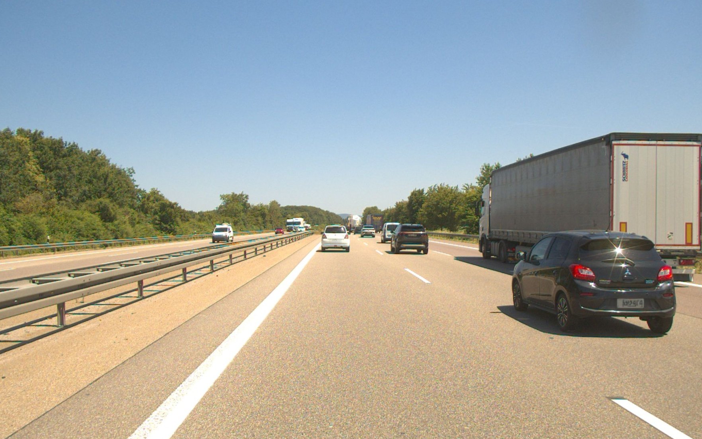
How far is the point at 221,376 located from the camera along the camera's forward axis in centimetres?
654

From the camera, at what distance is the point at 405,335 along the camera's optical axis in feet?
30.0

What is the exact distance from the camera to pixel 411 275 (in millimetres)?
20130

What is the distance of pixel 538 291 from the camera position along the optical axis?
11148 millimetres

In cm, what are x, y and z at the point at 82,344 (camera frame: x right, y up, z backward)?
(-344, -153, -825)

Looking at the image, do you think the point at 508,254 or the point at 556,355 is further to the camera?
the point at 508,254

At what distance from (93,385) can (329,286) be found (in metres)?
10.6

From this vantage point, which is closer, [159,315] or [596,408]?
[596,408]

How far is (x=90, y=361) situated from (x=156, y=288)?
28.0ft

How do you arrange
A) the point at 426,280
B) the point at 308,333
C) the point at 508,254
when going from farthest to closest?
the point at 508,254 > the point at 426,280 > the point at 308,333

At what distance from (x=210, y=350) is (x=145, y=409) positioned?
2620 mm

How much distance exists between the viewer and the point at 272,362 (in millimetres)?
7247

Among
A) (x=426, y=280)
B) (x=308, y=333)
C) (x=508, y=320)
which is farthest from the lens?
(x=426, y=280)

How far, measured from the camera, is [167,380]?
637 centimetres

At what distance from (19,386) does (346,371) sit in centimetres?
320

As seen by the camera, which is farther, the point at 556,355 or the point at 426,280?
the point at 426,280

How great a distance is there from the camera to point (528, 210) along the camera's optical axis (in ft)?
82.3

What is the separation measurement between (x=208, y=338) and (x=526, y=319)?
5.25 metres

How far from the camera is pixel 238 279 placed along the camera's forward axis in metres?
18.5

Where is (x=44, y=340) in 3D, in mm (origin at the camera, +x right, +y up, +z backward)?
(-4067, -1528, -8550)

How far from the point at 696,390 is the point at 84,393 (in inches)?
226

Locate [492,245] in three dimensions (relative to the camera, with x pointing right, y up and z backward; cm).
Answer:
(678, -120, -3092)

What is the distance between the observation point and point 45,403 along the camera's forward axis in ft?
18.1
